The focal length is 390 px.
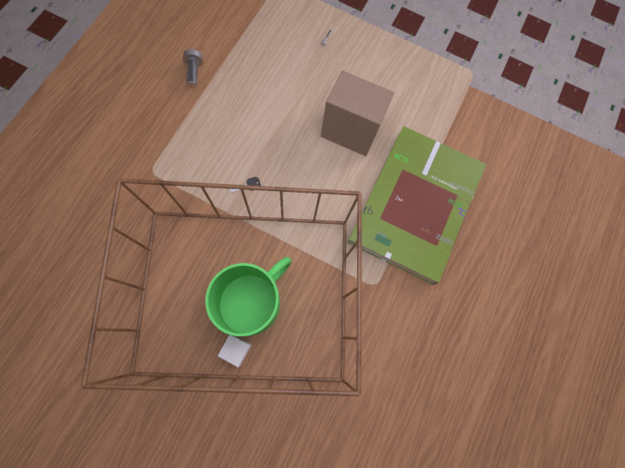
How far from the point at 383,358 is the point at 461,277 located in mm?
165

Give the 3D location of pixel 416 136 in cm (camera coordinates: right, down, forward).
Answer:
(15.9, -15.1, 59.5)

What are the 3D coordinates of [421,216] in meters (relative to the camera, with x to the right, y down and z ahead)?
(0.158, -0.026, 0.562)

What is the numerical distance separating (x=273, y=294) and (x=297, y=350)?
0.271 feet

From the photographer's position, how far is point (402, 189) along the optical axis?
1.874 ft

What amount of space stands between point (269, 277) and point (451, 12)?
5.751ft

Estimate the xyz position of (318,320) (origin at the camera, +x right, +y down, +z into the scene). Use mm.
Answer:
(8, 121, 539)

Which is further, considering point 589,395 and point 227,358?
point 589,395

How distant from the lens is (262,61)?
0.64 m

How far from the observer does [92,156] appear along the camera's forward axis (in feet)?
1.90

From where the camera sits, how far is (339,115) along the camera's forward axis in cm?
53.5

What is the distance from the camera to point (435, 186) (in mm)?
576

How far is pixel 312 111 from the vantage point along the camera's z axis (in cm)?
62.1

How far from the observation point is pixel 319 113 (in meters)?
0.62

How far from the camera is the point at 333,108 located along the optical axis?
52.6cm

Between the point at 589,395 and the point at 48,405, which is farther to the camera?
the point at 589,395

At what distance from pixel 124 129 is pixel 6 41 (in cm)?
145.7

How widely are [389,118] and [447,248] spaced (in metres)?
0.23

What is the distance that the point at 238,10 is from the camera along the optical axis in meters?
0.66

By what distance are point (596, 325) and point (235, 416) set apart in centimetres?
52.6
